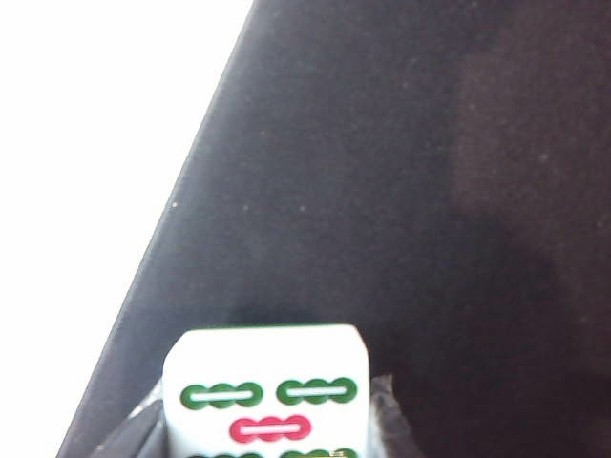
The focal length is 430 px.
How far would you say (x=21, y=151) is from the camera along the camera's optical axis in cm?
12.7

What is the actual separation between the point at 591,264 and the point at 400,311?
0.143ft

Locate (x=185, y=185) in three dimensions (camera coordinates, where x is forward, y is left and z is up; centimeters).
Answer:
(11.6, 3.4, 1.2)

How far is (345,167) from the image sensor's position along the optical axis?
0.107 meters

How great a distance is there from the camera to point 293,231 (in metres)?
0.111

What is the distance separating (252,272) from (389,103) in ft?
0.180

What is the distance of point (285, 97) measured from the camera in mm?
108

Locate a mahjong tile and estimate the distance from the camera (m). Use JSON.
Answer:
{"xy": [265, 397], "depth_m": 0.090}

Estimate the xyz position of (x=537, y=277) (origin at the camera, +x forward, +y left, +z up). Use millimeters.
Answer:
(100, -52, -11)

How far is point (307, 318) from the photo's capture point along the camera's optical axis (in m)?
0.113

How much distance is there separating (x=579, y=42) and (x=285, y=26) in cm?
6.6

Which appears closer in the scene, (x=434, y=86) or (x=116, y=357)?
(x=434, y=86)

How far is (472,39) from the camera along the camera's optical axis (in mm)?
98

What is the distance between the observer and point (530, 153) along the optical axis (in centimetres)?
9.8

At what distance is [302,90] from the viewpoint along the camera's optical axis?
10.7 centimetres

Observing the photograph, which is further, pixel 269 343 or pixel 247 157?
pixel 247 157

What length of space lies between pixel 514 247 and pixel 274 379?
0.062 metres
